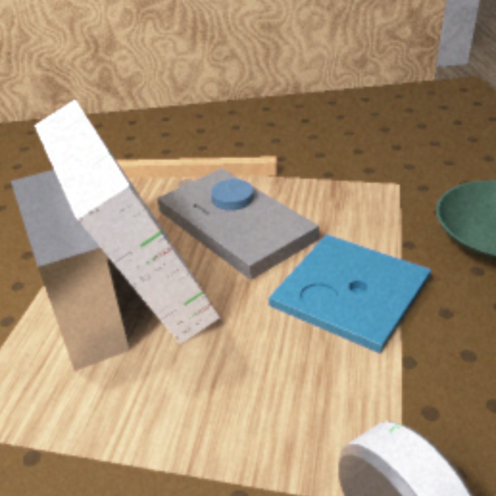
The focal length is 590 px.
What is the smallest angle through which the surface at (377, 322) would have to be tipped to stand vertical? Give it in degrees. 90
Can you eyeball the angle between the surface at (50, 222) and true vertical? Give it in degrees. 90
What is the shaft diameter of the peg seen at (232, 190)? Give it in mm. 46
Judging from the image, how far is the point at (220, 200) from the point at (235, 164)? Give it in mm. 99
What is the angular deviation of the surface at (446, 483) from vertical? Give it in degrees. 67
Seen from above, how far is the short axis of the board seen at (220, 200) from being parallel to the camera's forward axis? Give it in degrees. 50
